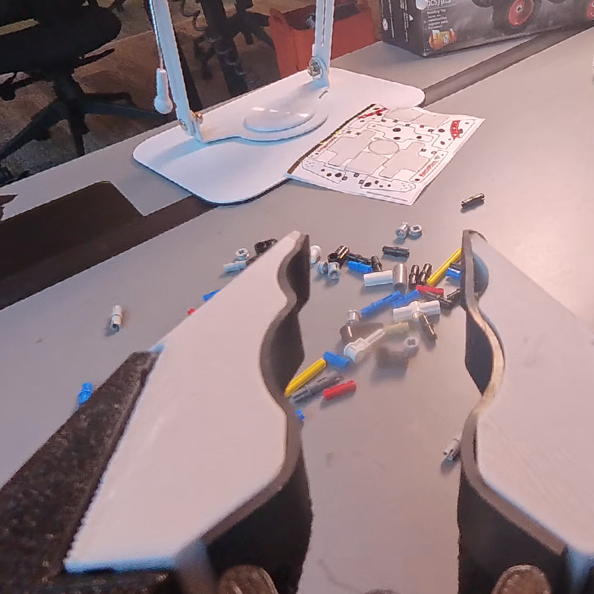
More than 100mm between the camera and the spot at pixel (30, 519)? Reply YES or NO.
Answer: NO
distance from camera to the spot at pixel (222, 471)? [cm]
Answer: Roughly 7.6cm
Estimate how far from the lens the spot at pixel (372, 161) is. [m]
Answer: Roughly 0.389m
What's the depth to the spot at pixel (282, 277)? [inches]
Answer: Roughly 4.6in
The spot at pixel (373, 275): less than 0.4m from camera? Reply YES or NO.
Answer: YES
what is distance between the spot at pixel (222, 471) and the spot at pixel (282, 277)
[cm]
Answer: Roughly 5.1cm
